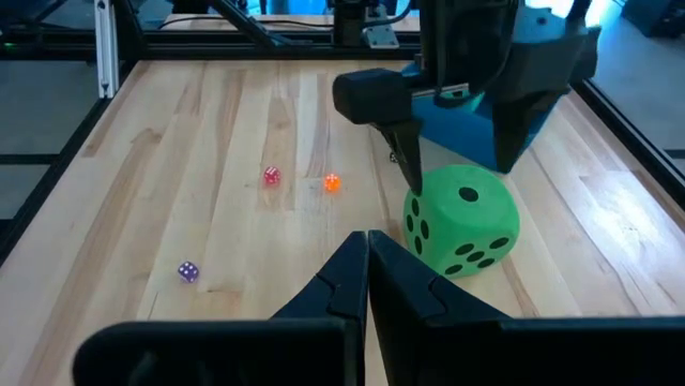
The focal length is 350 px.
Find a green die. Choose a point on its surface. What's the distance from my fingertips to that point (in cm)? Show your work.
Where the fingertips would meet: at (374, 250), depth ≈ 10.9 cm
Green die: at (462, 225), depth ≈ 27.8 cm
Forward = object depth - fingertip depth = 27.8 - 10.9 = 16.9 cm
Right of the fingertips ≈ 8.7 cm
Down from the fingertips ≈ 0.9 cm
Straight-line distance = √(forward² + right² + down²) = √(16.9² + 8.7² + 0.9²) = 19.0 cm
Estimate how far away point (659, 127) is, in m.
1.990
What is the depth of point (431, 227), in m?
0.293
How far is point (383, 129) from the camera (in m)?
0.238
